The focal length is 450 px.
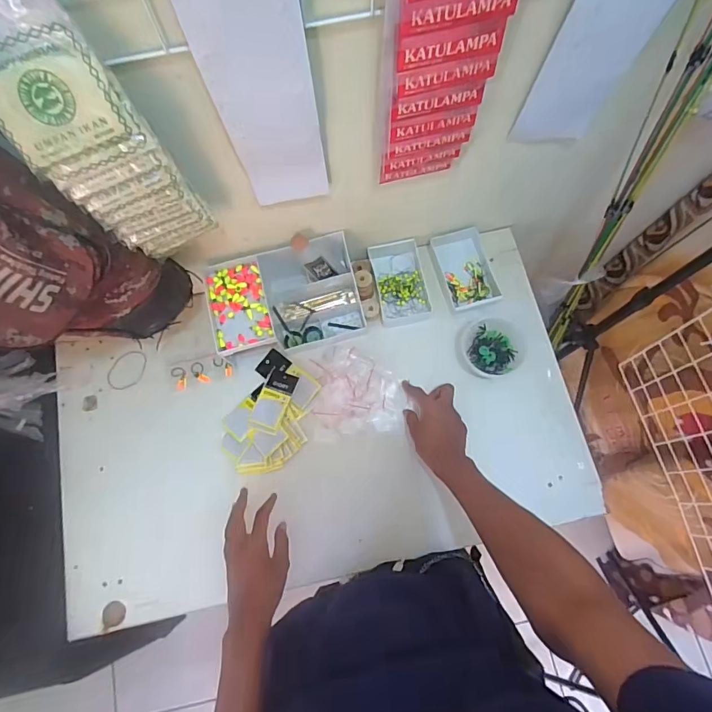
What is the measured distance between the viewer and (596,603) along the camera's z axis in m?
0.326

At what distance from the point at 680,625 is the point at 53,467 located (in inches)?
50.42

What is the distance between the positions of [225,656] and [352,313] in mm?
500

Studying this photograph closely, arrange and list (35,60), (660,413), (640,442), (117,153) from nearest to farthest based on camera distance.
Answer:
1. (35,60)
2. (117,153)
3. (660,413)
4. (640,442)

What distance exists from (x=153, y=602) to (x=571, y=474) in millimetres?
662

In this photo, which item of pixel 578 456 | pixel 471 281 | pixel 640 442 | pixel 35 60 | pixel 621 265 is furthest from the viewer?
pixel 640 442

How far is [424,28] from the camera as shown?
0.375 m

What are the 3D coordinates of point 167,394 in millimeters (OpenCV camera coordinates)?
(-311, 64, 741)

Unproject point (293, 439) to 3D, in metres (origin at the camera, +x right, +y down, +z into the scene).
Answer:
(-0.098, 0.131, 0.701)

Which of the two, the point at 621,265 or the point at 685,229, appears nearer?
the point at 685,229

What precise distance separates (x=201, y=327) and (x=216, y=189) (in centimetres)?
25.3

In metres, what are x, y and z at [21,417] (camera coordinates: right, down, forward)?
(-0.539, 0.098, 0.721)

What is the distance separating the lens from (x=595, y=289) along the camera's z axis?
1139mm

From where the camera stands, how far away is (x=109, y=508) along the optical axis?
2.307 feet

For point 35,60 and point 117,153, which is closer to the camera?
point 35,60

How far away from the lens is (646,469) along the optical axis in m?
1.030

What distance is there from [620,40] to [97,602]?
0.965m

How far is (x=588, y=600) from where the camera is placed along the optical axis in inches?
12.99

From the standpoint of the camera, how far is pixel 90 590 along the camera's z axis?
2.180 ft

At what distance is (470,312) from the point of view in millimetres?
741

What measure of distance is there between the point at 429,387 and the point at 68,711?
129.1 cm

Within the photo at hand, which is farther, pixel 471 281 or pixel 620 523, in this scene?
pixel 620 523

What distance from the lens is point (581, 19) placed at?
0.428 m
